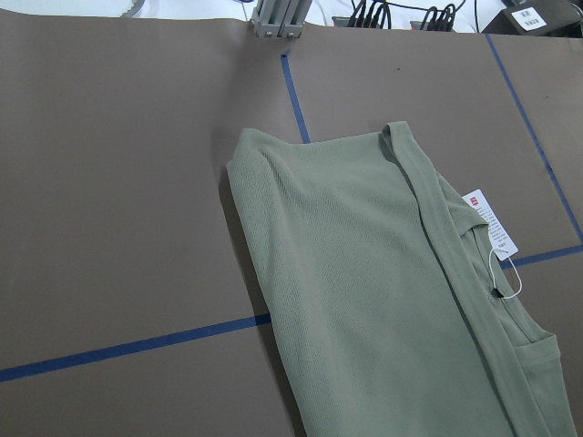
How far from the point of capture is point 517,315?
53.8cm

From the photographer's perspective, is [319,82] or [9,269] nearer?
[9,269]

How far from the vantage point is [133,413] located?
0.376m

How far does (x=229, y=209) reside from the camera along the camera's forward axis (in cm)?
47.7

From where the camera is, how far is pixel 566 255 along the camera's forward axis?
608mm

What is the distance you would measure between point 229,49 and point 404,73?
0.888ft

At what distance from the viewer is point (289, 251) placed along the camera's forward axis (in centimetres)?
45.4

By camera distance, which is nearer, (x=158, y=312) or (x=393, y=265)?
(x=158, y=312)

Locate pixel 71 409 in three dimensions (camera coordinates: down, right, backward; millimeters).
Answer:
(162, -190, -363)

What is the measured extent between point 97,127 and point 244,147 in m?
0.161

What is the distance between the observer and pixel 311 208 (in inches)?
19.78

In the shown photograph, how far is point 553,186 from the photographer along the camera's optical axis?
2.147 feet

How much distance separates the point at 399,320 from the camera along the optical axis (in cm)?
48.5

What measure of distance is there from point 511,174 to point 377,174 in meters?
0.232

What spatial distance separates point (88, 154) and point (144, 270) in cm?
14.2

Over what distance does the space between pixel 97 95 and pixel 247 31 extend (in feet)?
0.731

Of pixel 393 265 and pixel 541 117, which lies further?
pixel 541 117

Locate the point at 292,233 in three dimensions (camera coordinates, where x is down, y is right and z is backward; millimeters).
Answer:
(14, 1, -481)

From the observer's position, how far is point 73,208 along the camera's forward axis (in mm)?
426

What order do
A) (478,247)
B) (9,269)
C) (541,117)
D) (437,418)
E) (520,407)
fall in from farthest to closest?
1. (541,117)
2. (478,247)
3. (520,407)
4. (437,418)
5. (9,269)

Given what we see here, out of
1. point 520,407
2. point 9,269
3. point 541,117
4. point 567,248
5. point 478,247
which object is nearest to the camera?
point 9,269

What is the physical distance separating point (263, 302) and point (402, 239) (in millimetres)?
194

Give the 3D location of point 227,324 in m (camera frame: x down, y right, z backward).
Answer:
(0.105, -0.065, -0.429)
